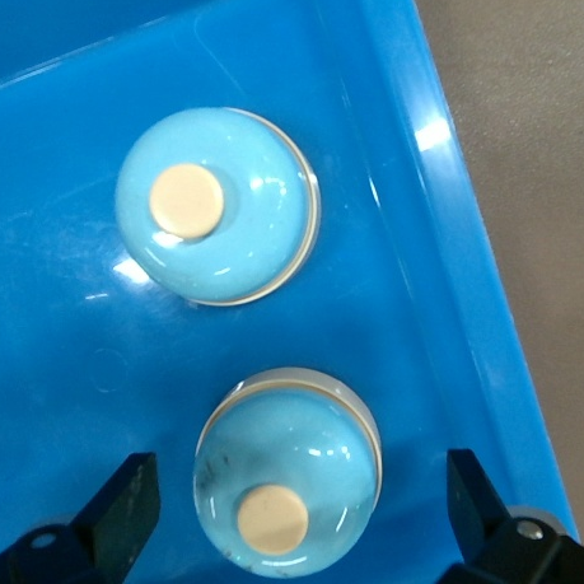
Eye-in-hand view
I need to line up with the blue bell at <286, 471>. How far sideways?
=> left: 0.3 centimeters
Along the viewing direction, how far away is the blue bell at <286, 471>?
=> 13.5 centimeters
